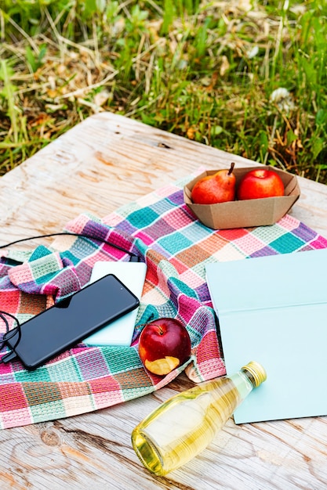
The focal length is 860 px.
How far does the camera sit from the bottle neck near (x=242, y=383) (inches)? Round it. 37 inches
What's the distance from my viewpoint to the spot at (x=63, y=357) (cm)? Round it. 101 centimetres
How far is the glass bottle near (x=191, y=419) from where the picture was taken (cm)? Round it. 89 centimetres
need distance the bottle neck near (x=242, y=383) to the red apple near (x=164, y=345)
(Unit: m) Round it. 0.10 metres
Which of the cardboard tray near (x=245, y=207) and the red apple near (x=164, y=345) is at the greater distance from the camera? The cardboard tray
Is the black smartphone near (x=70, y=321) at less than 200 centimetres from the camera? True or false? True
